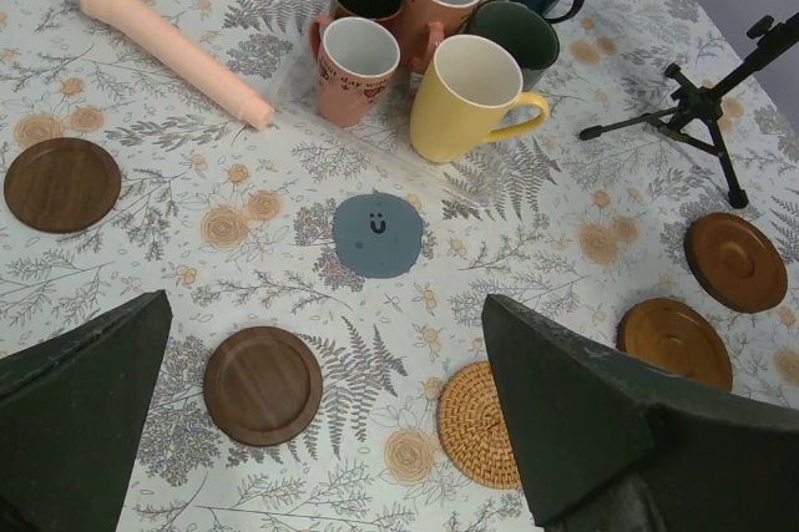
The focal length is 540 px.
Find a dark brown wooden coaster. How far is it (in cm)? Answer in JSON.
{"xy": [264, 370], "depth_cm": 41.1}
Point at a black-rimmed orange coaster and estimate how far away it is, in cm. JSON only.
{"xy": [731, 254], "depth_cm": 55.6}
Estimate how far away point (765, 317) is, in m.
0.539
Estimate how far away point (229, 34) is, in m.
0.552
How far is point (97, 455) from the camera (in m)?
0.104
